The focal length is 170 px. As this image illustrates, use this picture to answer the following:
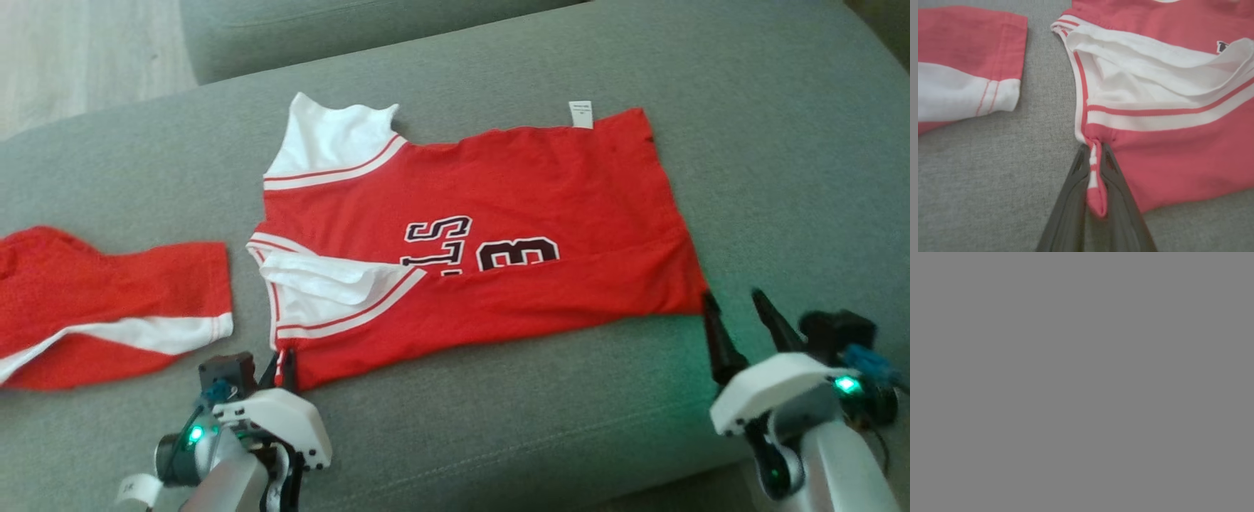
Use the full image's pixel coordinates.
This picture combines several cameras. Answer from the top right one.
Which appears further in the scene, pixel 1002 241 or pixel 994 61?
pixel 994 61

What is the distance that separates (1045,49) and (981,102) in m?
0.07

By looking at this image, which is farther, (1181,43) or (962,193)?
(1181,43)

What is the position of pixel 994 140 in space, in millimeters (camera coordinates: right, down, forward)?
(-53, 9, 101)

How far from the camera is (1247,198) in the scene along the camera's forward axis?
9.7 cm

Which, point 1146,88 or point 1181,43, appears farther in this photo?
point 1181,43

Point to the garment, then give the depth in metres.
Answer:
(940, 69), 0.096 metres

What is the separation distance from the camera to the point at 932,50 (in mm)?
97

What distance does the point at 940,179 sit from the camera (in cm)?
9.0

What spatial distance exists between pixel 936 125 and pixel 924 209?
0.04m

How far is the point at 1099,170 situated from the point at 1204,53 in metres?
0.13

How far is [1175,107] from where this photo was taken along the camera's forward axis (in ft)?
0.35

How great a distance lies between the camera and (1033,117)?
10.9 centimetres

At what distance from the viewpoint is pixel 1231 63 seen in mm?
110

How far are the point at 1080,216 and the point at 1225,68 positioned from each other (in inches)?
5.20

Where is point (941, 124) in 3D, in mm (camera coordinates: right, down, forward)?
(-81, -1, 97)

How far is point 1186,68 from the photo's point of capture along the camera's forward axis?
0.384ft

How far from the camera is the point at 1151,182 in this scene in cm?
9.2
